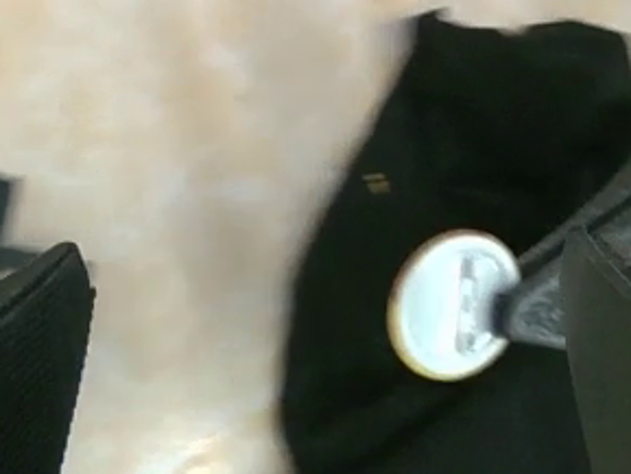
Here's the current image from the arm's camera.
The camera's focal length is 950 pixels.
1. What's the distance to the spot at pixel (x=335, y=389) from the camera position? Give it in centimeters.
~37.5 centimeters
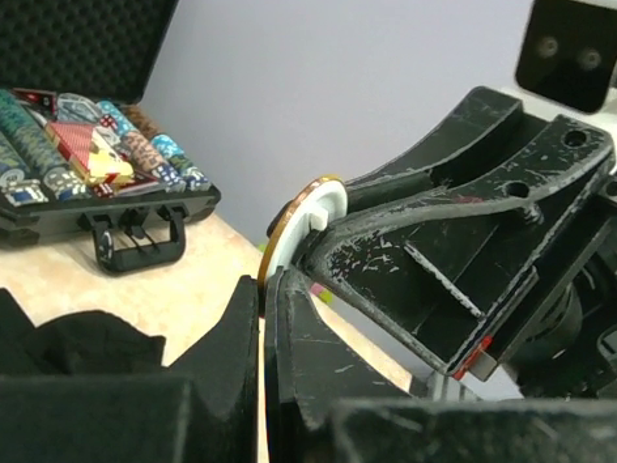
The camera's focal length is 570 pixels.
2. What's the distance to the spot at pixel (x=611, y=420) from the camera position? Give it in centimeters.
~3.5 centimeters
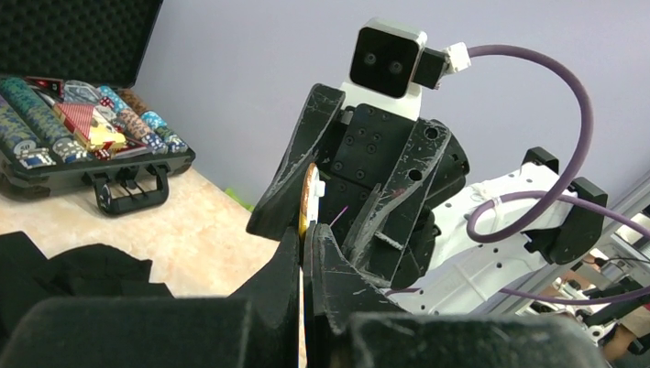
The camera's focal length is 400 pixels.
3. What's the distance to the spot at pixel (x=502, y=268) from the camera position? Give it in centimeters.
~50.8 centimeters
